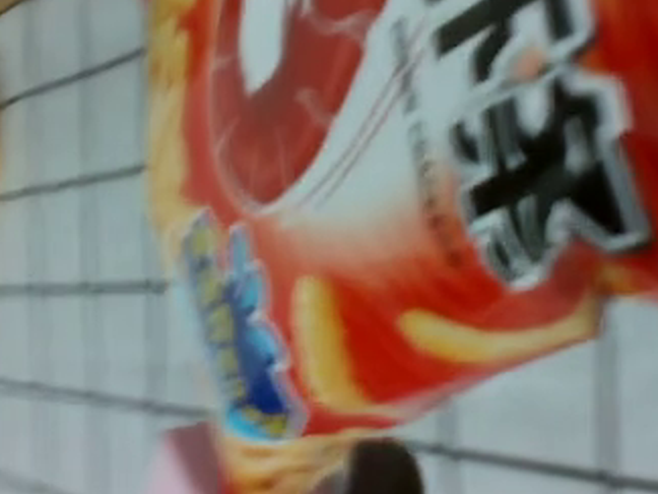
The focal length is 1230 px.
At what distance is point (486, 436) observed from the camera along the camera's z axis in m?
0.268

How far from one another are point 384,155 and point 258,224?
45 mm

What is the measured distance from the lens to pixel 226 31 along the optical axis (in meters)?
0.241

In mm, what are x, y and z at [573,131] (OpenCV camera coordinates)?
(32, -15, 160)

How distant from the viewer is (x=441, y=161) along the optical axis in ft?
0.575

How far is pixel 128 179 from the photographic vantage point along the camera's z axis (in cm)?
39.8

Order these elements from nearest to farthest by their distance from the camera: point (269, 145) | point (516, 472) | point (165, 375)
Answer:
point (269, 145)
point (516, 472)
point (165, 375)

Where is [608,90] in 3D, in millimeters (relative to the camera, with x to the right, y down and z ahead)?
(35, -20, 157)

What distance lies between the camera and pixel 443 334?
190mm

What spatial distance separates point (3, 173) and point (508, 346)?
336 mm

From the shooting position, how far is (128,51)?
1.313 feet

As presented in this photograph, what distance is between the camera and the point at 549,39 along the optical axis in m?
0.163

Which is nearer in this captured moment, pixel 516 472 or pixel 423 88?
pixel 423 88

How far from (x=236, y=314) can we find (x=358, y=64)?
2.43 inches

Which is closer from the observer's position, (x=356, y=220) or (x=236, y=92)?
(x=356, y=220)

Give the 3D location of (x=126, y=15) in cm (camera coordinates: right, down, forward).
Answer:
(-6.7, -7.6, 40.2)

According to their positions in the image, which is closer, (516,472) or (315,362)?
(315,362)

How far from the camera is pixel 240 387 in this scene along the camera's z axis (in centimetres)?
24.2

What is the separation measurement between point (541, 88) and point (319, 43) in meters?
0.056

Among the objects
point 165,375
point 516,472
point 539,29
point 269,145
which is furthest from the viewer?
point 165,375

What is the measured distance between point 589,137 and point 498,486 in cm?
12.5

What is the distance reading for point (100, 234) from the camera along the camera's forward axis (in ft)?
1.357
